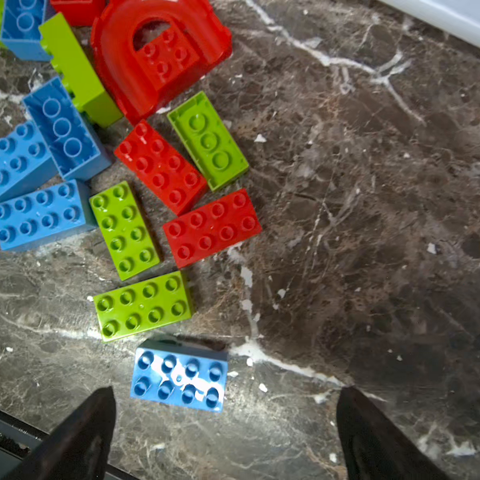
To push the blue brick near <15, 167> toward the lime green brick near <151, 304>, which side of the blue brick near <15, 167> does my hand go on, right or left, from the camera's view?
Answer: left
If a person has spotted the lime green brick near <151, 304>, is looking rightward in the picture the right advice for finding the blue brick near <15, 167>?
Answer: no
